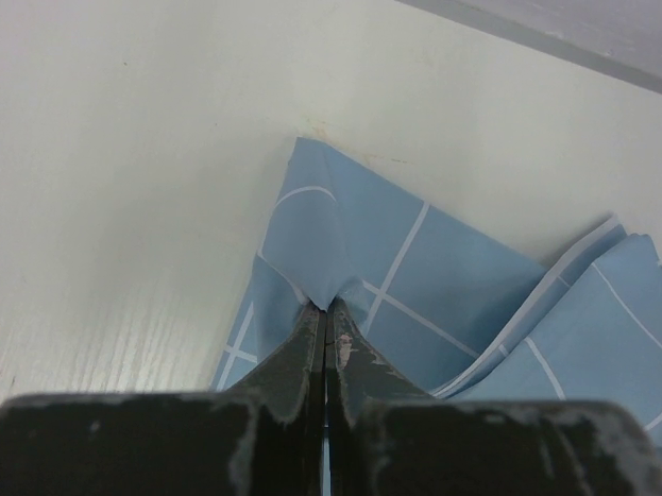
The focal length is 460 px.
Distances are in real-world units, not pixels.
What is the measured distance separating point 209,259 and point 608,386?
19.8cm

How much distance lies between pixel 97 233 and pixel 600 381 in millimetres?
246

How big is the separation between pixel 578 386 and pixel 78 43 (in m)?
0.291

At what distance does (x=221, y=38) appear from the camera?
9.18 inches

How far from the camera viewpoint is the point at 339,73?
0.795ft

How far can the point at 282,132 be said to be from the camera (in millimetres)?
233

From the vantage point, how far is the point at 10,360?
20.1 centimetres

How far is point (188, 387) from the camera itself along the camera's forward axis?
0.695 feet

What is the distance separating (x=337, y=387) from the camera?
3.13 inches

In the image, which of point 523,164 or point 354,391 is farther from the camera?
point 523,164

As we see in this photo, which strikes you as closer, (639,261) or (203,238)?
(203,238)

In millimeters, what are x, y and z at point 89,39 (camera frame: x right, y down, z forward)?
(-117, -101, 222)

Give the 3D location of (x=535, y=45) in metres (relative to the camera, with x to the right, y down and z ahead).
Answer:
(0.121, -0.120, 0.271)

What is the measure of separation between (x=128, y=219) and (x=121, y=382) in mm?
75

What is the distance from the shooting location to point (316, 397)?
0.074 metres

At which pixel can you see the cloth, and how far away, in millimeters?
[387,262], 235 millimeters

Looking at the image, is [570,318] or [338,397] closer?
[338,397]

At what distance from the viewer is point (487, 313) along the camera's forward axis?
0.240 metres
